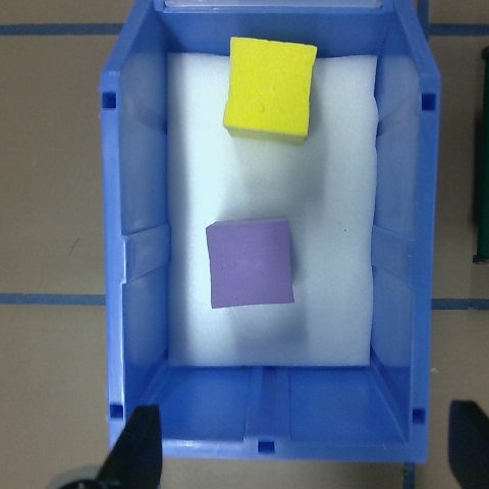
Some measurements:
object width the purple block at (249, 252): 2.2 in
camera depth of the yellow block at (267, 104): 12.6 in
